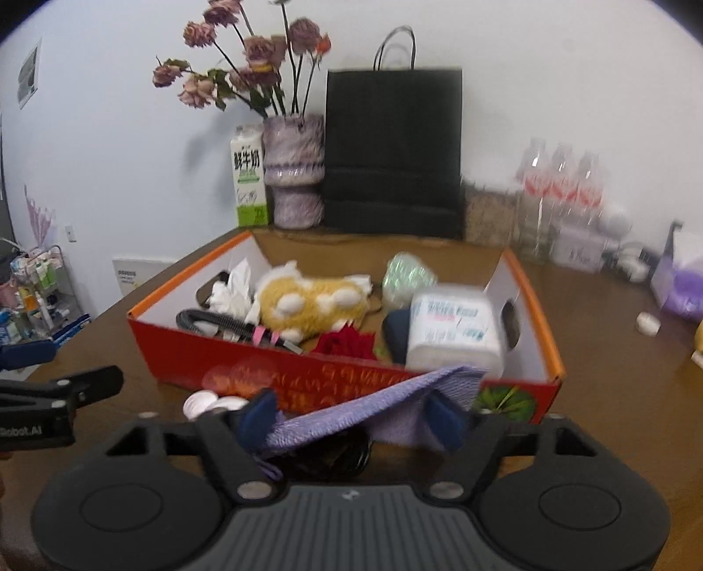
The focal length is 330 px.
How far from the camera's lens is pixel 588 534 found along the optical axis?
0.113 ft

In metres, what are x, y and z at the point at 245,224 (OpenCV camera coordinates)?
(-0.243, -0.212, 0.699)

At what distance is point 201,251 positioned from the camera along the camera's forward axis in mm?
576

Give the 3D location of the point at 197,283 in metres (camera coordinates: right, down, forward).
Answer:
(-0.162, -0.036, 0.315)

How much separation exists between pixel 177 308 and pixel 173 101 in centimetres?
80.1

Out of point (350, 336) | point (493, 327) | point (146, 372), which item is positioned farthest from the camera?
point (146, 372)

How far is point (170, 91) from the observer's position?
66.1 cm

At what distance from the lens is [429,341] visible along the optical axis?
20.1 centimetres

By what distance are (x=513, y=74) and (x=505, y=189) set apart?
0.267m

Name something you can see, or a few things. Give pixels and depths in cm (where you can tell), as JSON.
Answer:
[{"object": "yellow plush toy", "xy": [312, 302], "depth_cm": 29.4}, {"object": "purple cloth", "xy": [374, 408]}, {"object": "red cardboard box", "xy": [351, 382], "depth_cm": 19.5}, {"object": "white bottle", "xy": [452, 330], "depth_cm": 20.8}]

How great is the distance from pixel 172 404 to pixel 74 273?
1.663 metres

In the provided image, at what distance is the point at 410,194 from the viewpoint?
0.556m

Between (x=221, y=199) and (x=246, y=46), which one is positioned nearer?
(x=246, y=46)

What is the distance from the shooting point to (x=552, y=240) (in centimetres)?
50.0

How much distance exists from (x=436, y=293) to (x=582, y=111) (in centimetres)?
60.6

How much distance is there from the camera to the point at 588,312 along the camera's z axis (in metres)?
0.361

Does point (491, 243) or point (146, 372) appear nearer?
point (146, 372)

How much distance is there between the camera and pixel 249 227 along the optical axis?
695 mm
